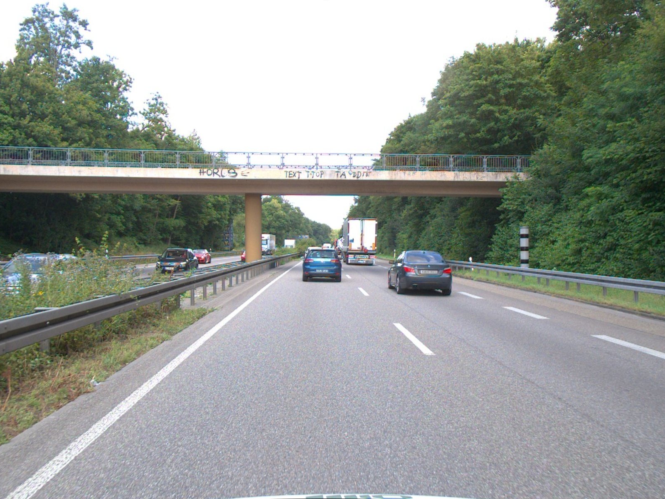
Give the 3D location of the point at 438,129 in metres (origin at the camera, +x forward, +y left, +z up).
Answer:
(49.46, -7.79, 8.37)

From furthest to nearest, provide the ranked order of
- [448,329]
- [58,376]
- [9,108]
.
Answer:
[9,108], [448,329], [58,376]

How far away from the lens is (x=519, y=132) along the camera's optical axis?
157 ft

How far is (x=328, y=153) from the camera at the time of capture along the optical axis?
41.4 m

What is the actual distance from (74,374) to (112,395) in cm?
97

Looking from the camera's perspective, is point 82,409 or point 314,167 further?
point 314,167

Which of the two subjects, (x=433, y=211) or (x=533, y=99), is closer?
(x=533, y=99)

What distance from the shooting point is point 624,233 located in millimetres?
23919

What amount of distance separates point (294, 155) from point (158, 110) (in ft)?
113

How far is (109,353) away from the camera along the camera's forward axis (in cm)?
876

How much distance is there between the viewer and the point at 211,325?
12.7m

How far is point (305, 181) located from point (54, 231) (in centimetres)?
1956

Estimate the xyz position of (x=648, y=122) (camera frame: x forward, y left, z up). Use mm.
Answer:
(24625, -11543, 4410)

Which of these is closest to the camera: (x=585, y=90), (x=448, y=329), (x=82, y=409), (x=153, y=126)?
(x=82, y=409)

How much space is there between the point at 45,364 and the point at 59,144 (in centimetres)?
4391

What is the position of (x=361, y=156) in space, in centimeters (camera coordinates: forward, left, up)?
(4168, -183, 552)

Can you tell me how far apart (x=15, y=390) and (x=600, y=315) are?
13809 millimetres

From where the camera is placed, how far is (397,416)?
6.24 m

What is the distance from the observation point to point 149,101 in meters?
70.8

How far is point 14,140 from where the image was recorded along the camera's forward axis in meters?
45.8

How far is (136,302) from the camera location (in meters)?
10.8

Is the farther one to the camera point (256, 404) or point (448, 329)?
point (448, 329)

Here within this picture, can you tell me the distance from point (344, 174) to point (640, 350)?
103 feet
